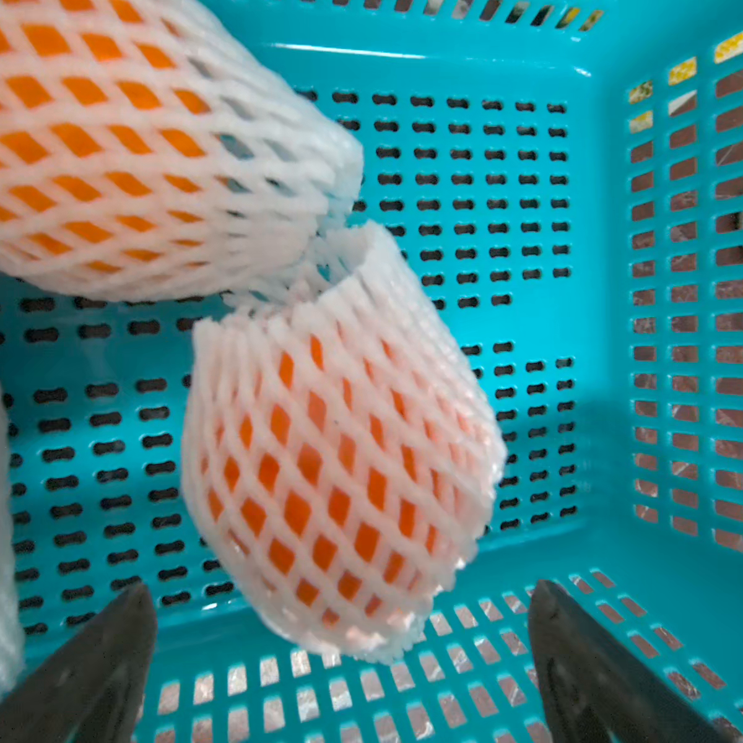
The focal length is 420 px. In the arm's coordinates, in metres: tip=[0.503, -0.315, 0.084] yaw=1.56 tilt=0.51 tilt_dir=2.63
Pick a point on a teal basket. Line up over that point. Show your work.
Teal basket: pixel (711, 192)
Going straight down, the gripper lands at: (296, 511)
Gap right in the image ≈ 0.141 m
Gap up in the image ≈ 0.107 m
Image right, in the arm's axes = (cos(yaw), sin(yaw)) = (cos(1.56), sin(1.56)) = (0.011, 1.000)
Image up, in the arm's axes = (-sin(yaw), cos(yaw)) = (-1.000, 0.011)
Move = gap right × image right + gap up × image up = 0.141 × (0.011, 1.000) + 0.107 × (-1.000, 0.011) = (-0.105, 0.142) m
Goal = tip + move = (0.503, -0.315) + (-0.105, 0.142) = (0.398, -0.173) m
Distance to move = √((-0.105)² + 0.142²) = 0.177 m
Lined up already (within 0.02 m)? 0.177 ≥ 0.02, so no
